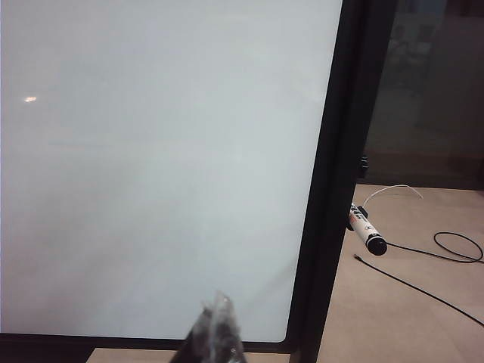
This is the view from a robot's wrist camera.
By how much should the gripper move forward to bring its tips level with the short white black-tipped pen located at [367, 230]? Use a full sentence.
The approach-axis offset between the TCP and the short white black-tipped pen located at [367, 230] is 0.166 metres.
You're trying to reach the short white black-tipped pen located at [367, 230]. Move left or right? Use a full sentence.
Relative to my fingers, the short white black-tipped pen located at [367, 230] is on my right.
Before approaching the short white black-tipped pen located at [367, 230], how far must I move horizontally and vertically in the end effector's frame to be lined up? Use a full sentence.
To center the short white black-tipped pen located at [367, 230] on the tool axis, the gripper moves 0.107 metres right and 0.106 metres down.
